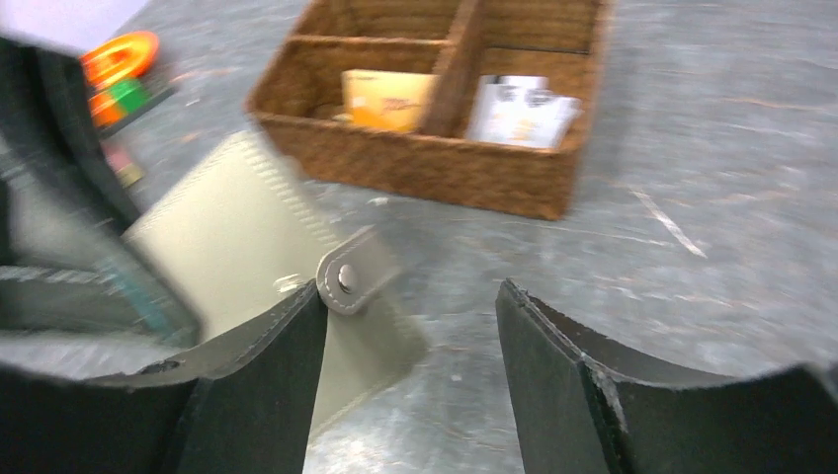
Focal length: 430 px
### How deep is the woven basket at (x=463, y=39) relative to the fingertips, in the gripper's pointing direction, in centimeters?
approx. 26.6 centimetres

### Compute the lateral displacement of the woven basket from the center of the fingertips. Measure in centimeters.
right: 4.0 centimetres

